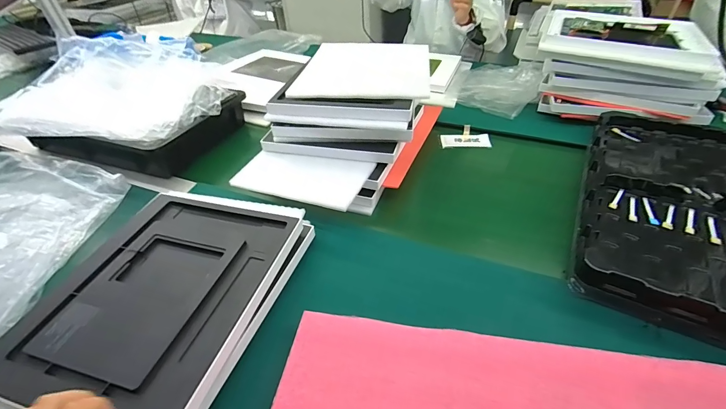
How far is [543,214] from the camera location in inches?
29.36

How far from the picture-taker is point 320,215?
62.0 centimetres

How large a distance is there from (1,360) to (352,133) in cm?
51.6

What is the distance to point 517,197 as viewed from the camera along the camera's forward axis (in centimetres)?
81.5

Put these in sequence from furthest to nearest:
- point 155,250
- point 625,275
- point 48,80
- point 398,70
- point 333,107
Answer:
point 48,80
point 398,70
point 333,107
point 155,250
point 625,275

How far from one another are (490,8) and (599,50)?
557 millimetres

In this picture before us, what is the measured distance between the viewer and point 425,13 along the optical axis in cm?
126.8

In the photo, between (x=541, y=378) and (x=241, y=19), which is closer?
(x=541, y=378)

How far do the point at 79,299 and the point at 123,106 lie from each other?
0.59 m

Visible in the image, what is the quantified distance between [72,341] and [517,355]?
48.8cm

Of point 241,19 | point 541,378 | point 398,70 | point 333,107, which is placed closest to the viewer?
point 541,378

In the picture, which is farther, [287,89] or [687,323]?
[287,89]

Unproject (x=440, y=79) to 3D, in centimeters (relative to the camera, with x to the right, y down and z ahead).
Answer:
(21.3, -34.0, 94.5)

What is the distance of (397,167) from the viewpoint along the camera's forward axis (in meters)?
0.65

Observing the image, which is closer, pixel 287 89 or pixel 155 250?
pixel 155 250

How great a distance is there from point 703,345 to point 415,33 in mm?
1244

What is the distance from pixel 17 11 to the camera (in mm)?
1515

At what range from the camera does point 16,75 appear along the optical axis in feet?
3.81

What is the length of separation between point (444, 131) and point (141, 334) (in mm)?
666

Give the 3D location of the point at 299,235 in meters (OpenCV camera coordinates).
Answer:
(-0.092, 0.044, 0.512)

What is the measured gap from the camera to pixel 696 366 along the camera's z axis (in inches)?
14.13

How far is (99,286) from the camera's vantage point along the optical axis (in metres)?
0.44

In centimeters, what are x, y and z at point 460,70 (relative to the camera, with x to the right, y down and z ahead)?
(29.0, -40.0, 103.2)
